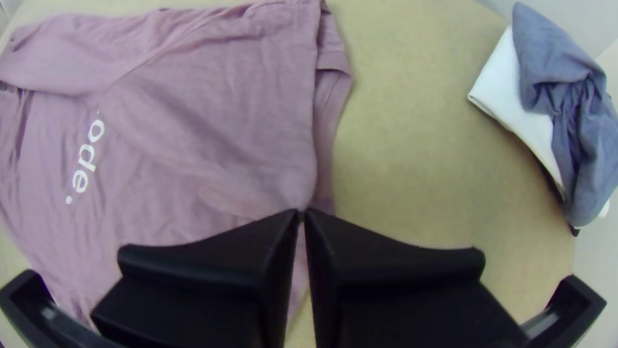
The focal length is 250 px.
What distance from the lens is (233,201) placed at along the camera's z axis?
6.15 inches

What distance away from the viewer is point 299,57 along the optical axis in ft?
0.598

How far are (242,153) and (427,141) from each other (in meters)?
0.146

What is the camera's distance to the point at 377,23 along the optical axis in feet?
0.683

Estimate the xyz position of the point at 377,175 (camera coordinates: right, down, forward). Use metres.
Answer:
(0.050, 0.002, 0.178)

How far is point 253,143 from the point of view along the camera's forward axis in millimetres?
167

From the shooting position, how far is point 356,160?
178 mm

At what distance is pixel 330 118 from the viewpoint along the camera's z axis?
7.09 inches

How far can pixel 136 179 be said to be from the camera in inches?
6.06

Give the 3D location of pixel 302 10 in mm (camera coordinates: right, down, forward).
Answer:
(-5, -144, 187)

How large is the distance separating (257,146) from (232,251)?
4.78 inches

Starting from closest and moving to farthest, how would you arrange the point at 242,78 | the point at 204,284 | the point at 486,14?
1. the point at 204,284
2. the point at 242,78
3. the point at 486,14

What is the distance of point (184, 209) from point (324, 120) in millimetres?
119

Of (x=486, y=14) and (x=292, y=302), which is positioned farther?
(x=486, y=14)

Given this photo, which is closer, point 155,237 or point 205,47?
point 155,237

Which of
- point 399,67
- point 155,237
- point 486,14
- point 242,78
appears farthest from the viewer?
point 486,14

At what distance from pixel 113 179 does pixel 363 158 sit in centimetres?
19.4

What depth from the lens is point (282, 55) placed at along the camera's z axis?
0.605 ft

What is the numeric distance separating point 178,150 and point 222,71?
72 millimetres

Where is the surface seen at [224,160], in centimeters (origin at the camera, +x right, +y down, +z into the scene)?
(-5.6, -0.8, 15.9)

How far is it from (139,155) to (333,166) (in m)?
0.146

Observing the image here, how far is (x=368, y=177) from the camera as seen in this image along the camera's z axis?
17.7 cm
